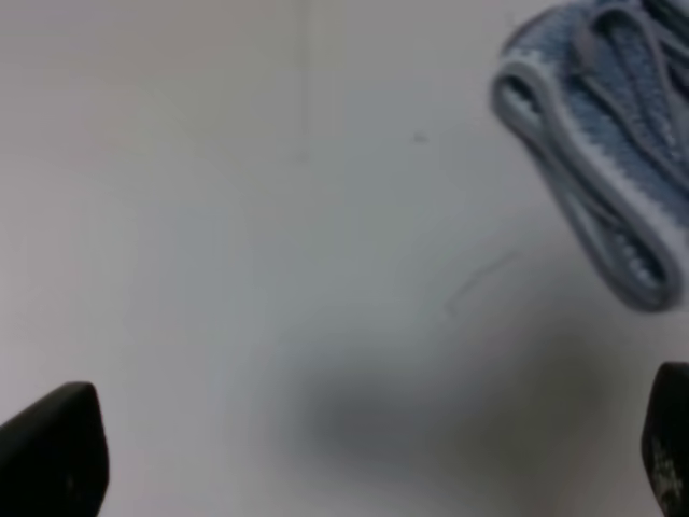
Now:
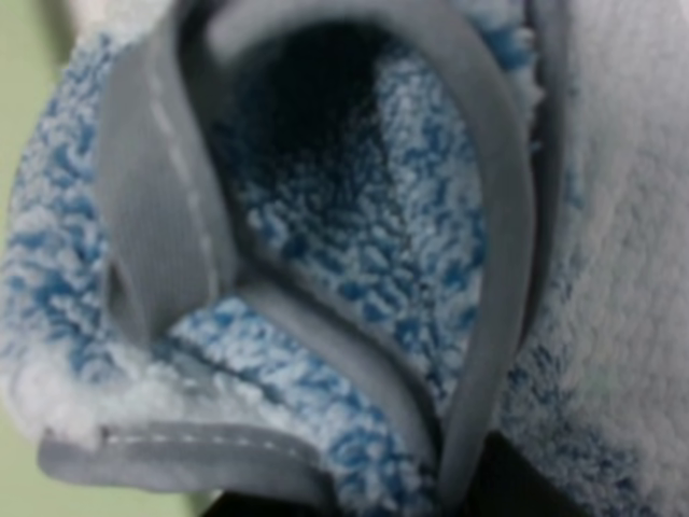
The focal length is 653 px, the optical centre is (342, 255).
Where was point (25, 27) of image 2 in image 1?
out of view
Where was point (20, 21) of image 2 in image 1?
out of view
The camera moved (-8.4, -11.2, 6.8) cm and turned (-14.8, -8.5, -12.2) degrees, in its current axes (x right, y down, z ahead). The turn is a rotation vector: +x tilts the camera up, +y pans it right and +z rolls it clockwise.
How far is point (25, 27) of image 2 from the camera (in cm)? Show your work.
Same point in image 1: out of view, so can't triangulate
Estimated depth ≈ 19.4 cm
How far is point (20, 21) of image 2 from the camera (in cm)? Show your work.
Same point in image 1: out of view, so can't triangulate
Estimated depth ≈ 19.4 cm
